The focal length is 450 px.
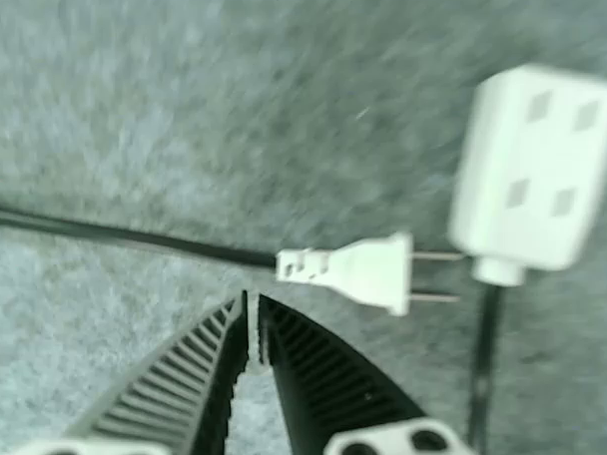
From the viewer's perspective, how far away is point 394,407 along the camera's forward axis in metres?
0.085

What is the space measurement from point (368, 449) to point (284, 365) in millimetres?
31

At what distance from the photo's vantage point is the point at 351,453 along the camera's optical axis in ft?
0.235

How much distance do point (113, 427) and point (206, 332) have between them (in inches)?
1.18

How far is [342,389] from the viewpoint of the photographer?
8.9cm

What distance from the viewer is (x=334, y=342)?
0.337 feet

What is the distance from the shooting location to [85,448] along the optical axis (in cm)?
7.1

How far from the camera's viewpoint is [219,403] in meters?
0.093

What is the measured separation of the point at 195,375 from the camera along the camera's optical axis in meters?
0.091

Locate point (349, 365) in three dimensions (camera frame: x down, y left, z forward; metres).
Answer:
(0.029, -0.010, 0.096)

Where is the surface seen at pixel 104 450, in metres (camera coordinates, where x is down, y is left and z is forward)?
(0.035, 0.031, 0.070)

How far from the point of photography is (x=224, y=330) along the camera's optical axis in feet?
0.348
